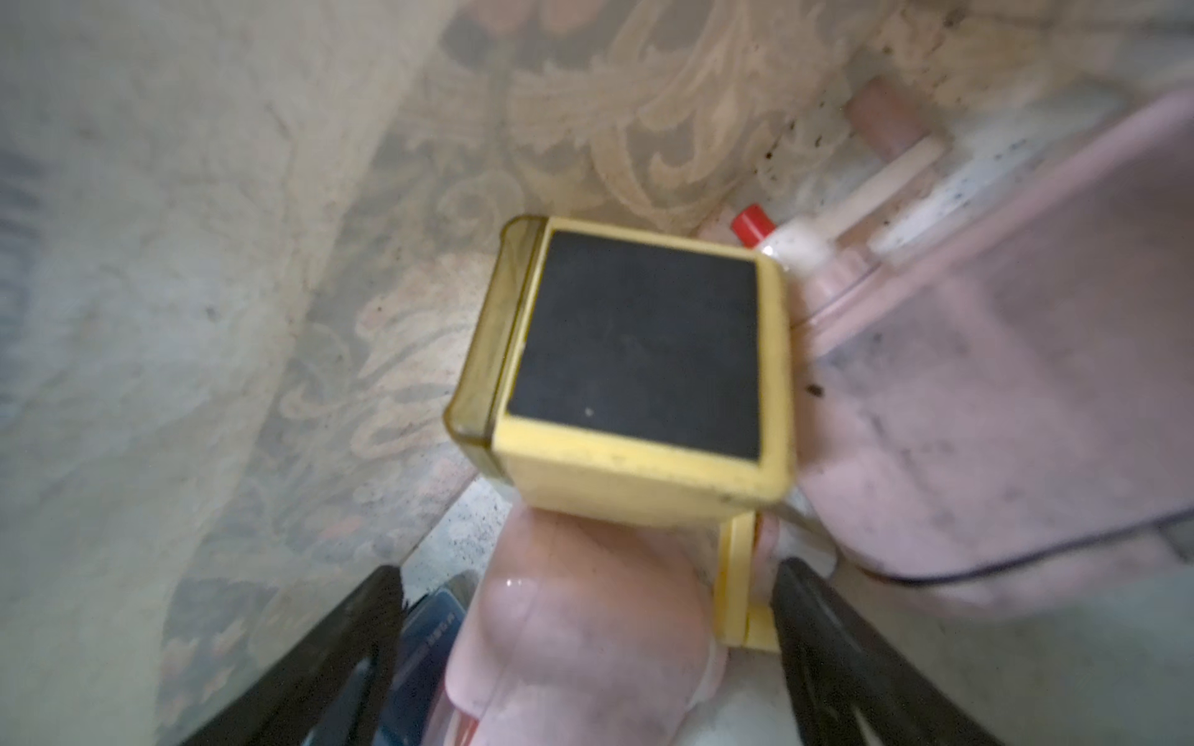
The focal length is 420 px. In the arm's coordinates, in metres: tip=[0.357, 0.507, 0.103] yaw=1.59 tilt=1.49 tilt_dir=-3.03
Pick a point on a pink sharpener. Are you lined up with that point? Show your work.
Pink sharpener: pixel (581, 620)
Where the gripper would land if lowered vertically: (715, 664)
Offset right in the picture ≈ -0.020 m
Offset up in the picture ≈ 0.007 m
Picture right, in the arm's axes = (cos(yaw), sin(yaw)) = (cos(1.59), sin(1.59)) = (-0.019, 1.000)
Picture up, in the arm's axes = (-sin(yaw), cos(yaw)) = (-1.000, -0.019)
Move = offset right · picture right + offset up · picture up = -0.020 · (-0.019, 1.000) + 0.007 · (-1.000, -0.019) = (-0.007, -0.020) m
Goal = tip + move = (0.357, 0.507) + (-0.007, -0.020) = (0.350, 0.487) m
Distance to move = √((-0.007)² + (-0.020)²) = 0.021 m
Lined up (within 0.02 m)? 0.021 ≥ 0.02, so no
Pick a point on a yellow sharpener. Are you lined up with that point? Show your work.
Yellow sharpener: pixel (632, 362)
Where the gripper would land if lowered vertically: (715, 664)
Offset right in the picture ≈ 0.046 m (as if seen from straight overhead; perspective puts the point's pixel left of the landing spot)
Offset up in the picture ≈ 0.006 m
Picture right, in the arm's axes = (cos(yaw), sin(yaw)) = (cos(1.59), sin(1.59)) = (-0.019, 1.000)
Picture up, in the arm's axes = (-sin(yaw), cos(yaw)) = (-1.000, -0.019)
Move = offset right · picture right + offset up · picture up = 0.046 · (-0.019, 1.000) + 0.006 · (-1.000, -0.019) = (-0.007, 0.046) m
Goal = tip + move = (0.357, 0.507) + (-0.007, 0.046) = (0.350, 0.553) m
Distance to move = √((-0.007)² + 0.046²) = 0.047 m
Lined up (within 0.02 m)? 0.047 ≥ 0.02, so no
